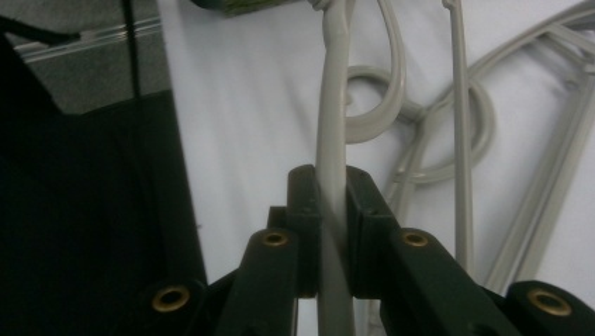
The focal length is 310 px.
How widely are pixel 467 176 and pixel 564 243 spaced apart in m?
0.079

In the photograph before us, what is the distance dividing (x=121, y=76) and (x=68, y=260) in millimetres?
1087

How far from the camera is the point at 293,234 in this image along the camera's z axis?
0.074 metres

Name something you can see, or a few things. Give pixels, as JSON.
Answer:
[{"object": "raised hanger", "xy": [331, 141]}]

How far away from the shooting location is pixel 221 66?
0.960 ft

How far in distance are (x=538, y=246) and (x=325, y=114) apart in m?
0.203

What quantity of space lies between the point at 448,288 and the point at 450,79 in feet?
0.901

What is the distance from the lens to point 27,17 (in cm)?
124.8

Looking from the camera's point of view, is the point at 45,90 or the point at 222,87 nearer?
the point at 222,87

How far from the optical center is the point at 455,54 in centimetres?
28.9

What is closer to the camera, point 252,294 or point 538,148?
point 252,294

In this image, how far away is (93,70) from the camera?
44.79 inches

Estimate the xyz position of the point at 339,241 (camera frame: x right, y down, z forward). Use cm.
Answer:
(1.2, 2.1, 8.6)

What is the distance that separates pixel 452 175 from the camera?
0.238 meters

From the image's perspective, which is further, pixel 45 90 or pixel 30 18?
pixel 30 18

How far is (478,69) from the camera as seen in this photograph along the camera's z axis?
0.280 m

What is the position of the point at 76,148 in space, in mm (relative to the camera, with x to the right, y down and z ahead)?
(-228, -20, 313)

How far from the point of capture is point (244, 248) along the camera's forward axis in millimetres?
218
